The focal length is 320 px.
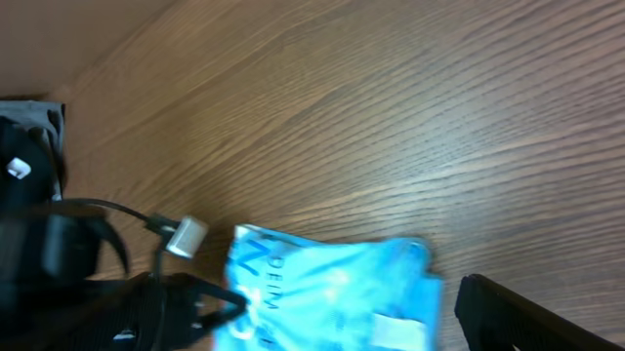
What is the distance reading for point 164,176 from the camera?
473mm

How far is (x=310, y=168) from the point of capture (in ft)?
1.212

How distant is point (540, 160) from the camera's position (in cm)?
27.3

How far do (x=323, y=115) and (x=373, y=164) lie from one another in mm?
83

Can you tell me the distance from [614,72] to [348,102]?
8.97 inches

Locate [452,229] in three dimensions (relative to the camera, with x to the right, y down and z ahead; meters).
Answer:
(0.136, 0.053, 0.299)

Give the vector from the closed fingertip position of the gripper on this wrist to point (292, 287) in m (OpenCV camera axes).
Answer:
(-0.017, 0.082, 0.233)

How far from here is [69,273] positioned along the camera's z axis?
25.9 cm

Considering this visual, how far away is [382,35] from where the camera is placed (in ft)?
1.128

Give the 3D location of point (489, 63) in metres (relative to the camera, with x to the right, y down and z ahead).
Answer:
(0.170, -0.104, 0.296)

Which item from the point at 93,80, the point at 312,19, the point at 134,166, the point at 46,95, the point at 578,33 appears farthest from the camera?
the point at 46,95

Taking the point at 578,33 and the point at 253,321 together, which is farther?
the point at 253,321

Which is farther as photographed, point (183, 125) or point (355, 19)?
point (183, 125)

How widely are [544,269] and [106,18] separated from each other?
2.124 feet

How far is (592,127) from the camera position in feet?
0.851

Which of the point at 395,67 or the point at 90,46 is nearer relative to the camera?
the point at 395,67

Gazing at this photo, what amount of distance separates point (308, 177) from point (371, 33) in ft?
0.578

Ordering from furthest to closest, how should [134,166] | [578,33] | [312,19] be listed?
[134,166], [312,19], [578,33]

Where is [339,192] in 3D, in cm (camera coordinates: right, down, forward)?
(3.3, 2.0, 35.1)

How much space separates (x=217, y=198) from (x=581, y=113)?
0.397 m

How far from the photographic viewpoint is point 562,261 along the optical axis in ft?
0.858

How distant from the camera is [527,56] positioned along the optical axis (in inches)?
11.15

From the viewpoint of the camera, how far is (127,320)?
0.078 meters

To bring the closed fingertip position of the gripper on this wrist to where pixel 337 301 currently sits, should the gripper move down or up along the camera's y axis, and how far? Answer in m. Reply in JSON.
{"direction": "down", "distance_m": 0.092}

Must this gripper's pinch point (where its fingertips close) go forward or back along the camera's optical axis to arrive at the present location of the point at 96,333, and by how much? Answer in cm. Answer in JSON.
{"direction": "back", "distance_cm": 2.8}

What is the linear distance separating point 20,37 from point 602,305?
0.777 meters

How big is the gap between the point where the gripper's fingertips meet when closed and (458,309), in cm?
4.7
